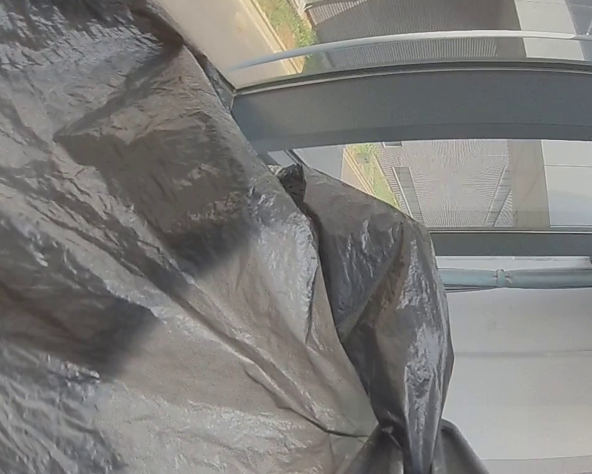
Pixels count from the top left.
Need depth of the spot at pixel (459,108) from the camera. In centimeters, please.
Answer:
59.7 cm
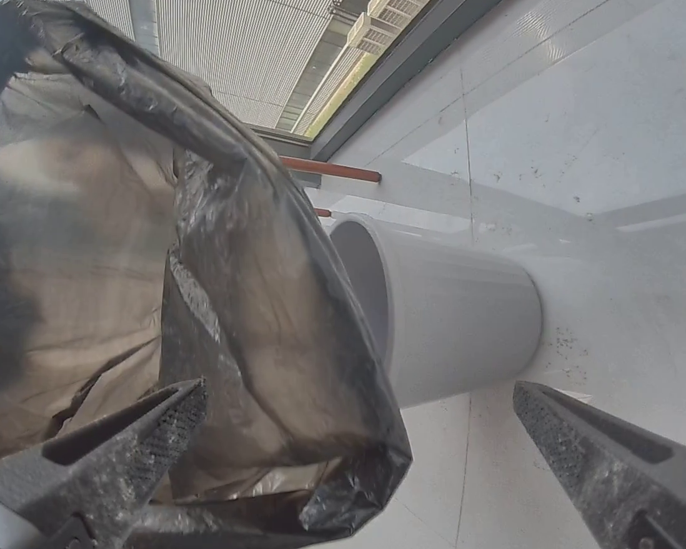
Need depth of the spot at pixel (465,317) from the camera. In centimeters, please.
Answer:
28.5 cm
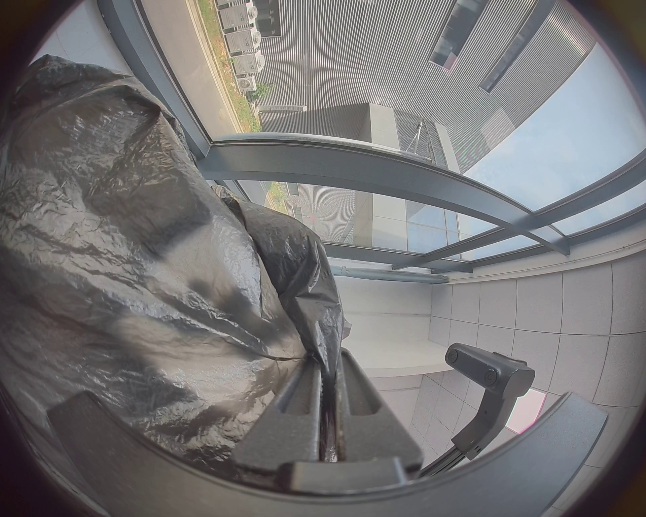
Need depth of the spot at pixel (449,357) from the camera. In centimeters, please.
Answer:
18.0 cm
